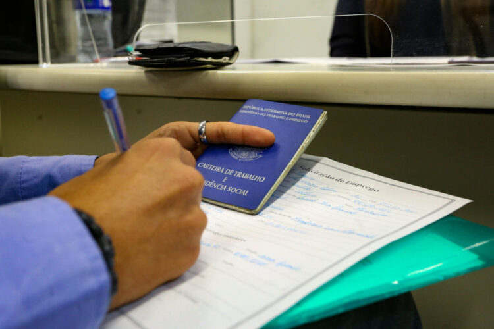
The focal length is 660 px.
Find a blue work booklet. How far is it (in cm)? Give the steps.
Pixel: (256, 164)
Opposite edges: (210, 202), (310, 107)
Size in pixels = sqrt((310 - 210)^2 + (202 - 107)^2) = 138 px
Real size ≈ 12.9 cm
Depth = focal length * real size / size in pixels = 660 * 12.9 / 138 = 61.7 cm
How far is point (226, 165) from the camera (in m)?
0.628
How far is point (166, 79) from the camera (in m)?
0.753
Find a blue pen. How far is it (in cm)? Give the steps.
Pixel: (114, 120)
Opposite edges: (105, 88), (124, 151)
Size in pixels = sqrt((124 - 105)^2 + (151 - 88)^2) = 66 px
Real size ≈ 5.0 cm
Depth = focal length * real size / size in pixels = 660 * 5.0 / 66 = 50.0 cm
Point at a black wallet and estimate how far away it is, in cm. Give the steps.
Pixel: (185, 56)
Opposite edges: (128, 61), (238, 54)
Size in pixels = sqrt((238 - 128)^2 + (61 - 54)^2) = 110 px
Real size ≈ 12.3 cm
Depth = focal length * real size / size in pixels = 660 * 12.3 / 110 = 73.8 cm
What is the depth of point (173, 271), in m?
0.479
